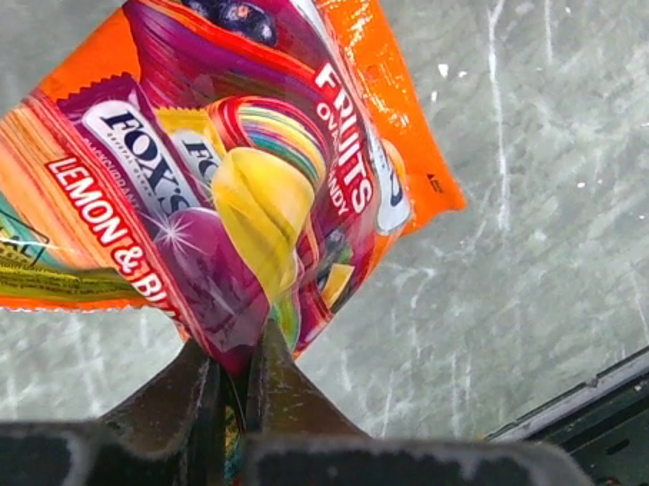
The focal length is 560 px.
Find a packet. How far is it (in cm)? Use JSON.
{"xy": [223, 159], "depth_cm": 13.2}
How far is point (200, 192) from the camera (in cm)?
12.8
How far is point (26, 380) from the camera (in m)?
0.301
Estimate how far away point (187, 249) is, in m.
0.123
